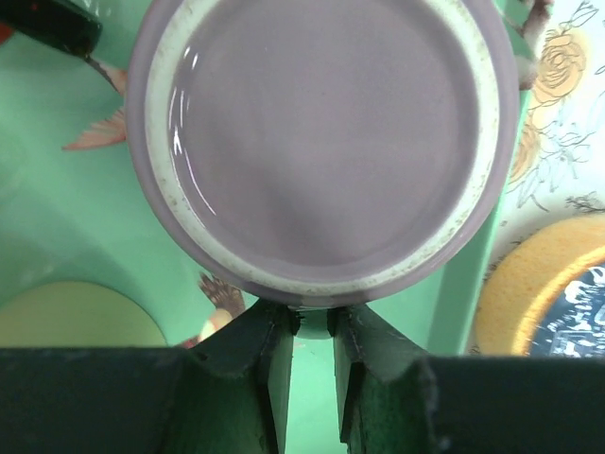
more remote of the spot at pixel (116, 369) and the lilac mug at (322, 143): lilac mug at (322, 143)
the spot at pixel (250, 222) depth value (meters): 0.088
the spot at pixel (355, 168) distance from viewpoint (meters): 0.084
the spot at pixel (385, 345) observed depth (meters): 0.081
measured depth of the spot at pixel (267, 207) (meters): 0.087
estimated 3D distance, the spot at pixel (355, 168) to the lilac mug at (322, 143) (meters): 0.009
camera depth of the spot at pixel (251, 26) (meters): 0.077
